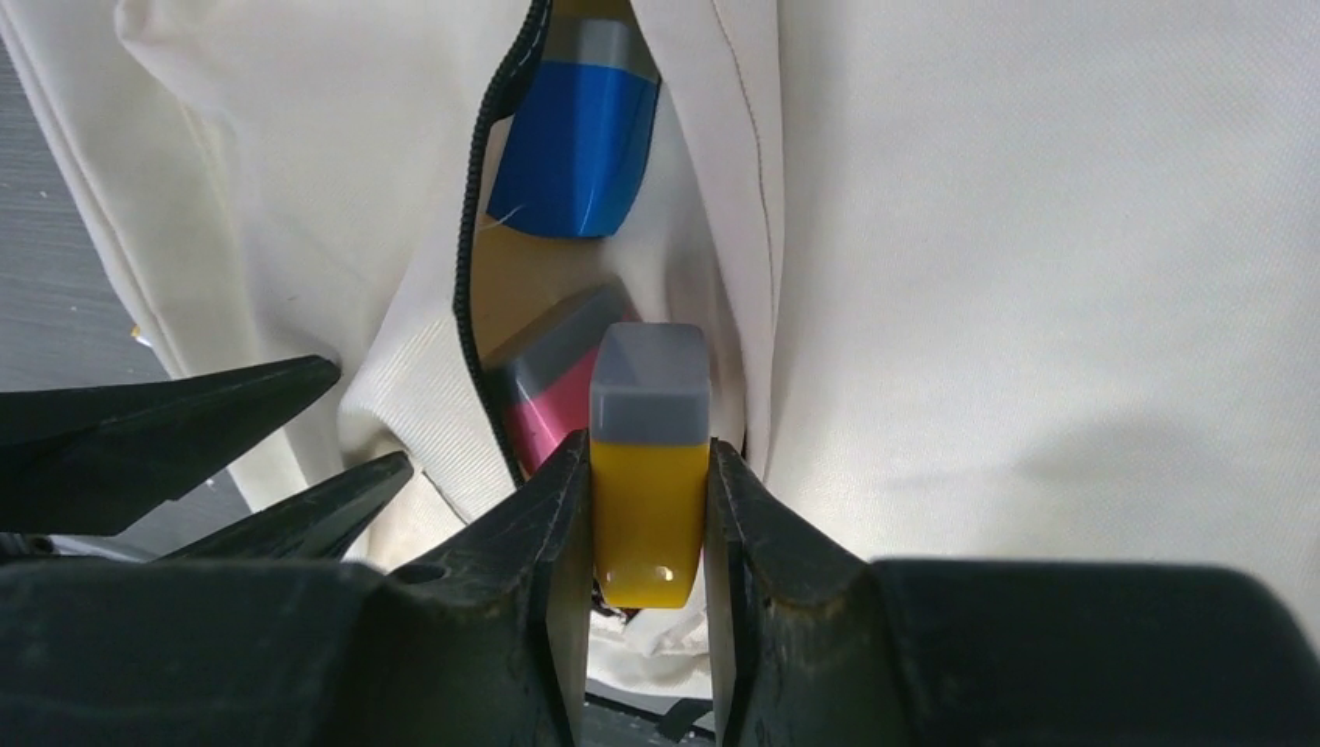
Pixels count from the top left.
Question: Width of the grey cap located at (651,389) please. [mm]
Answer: 21

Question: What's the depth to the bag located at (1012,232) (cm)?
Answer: 15.5

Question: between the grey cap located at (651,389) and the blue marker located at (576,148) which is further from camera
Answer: blue marker

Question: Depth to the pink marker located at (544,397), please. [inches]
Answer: 5.9

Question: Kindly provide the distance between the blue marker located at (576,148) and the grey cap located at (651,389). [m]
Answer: 0.077

